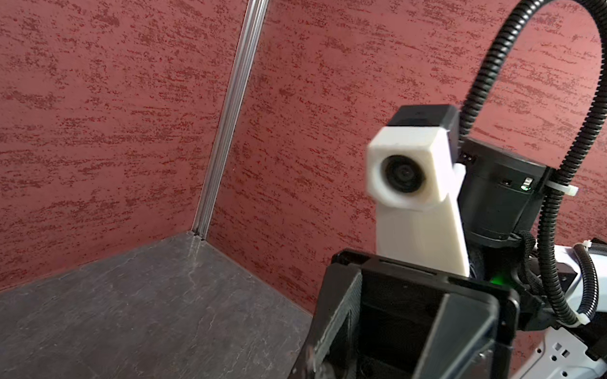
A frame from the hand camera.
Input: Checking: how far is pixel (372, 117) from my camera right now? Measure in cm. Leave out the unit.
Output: 76.0
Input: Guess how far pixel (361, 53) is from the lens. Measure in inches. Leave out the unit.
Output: 29.7
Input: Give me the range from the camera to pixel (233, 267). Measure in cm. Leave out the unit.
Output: 87.4
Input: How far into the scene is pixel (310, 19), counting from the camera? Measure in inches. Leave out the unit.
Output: 31.5
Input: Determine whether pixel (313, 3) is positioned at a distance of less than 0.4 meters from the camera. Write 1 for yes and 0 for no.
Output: 0
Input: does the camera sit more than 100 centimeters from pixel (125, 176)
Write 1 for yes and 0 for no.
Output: 0
